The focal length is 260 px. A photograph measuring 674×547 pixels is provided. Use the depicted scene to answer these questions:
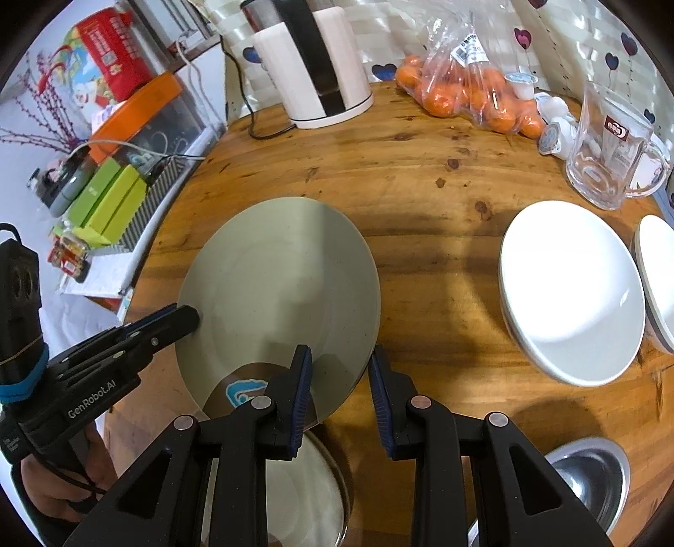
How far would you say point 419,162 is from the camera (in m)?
0.241

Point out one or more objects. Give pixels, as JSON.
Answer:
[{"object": "glass mug", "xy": [611, 147]}, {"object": "steel bowl", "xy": [590, 467]}]

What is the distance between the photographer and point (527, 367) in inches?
5.23

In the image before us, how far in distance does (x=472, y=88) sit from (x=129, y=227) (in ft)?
1.893

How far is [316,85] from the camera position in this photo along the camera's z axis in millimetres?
231

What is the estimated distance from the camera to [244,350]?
14.9cm

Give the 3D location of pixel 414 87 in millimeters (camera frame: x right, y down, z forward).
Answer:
(107, -272, 267)

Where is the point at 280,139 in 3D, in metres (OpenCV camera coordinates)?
(-0.087, -0.225, 0.348)

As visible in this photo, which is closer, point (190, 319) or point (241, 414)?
point (241, 414)

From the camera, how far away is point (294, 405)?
7.9 cm

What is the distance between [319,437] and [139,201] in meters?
0.526

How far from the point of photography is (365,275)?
126 millimetres

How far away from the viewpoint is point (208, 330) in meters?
0.160

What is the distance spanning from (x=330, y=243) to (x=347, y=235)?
1.2 cm

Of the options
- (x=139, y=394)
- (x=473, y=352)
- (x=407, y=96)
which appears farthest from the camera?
(x=407, y=96)

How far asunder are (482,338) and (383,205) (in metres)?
0.144

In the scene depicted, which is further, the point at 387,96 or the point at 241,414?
the point at 387,96

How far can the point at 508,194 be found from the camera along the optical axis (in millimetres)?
193
